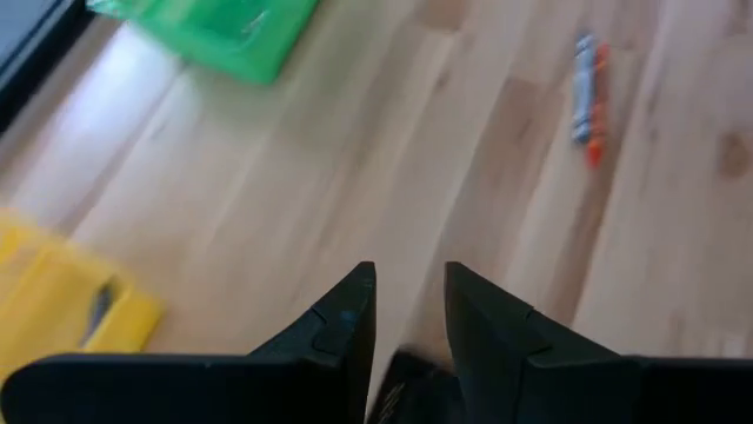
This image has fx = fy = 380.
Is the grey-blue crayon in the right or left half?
Right

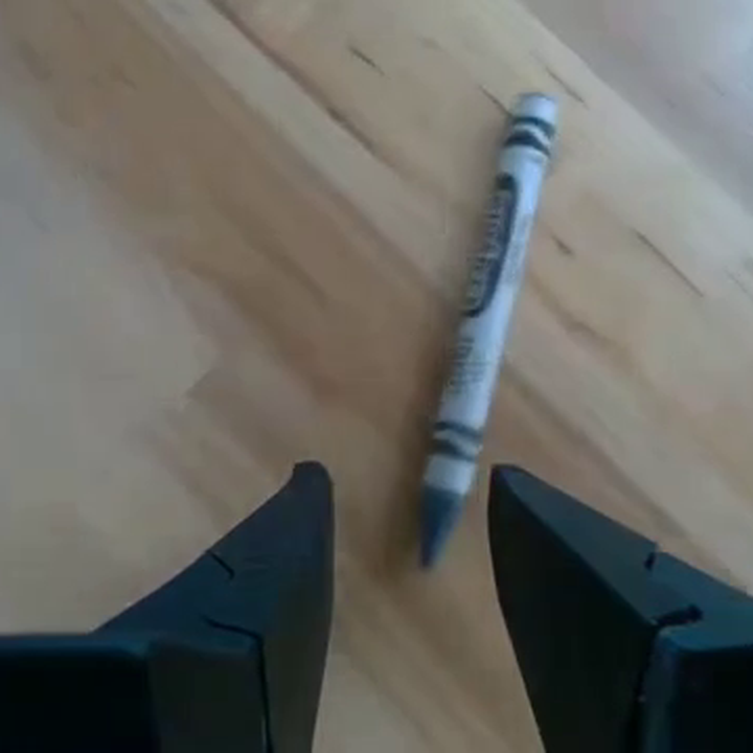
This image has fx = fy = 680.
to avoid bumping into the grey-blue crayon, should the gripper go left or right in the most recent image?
Left

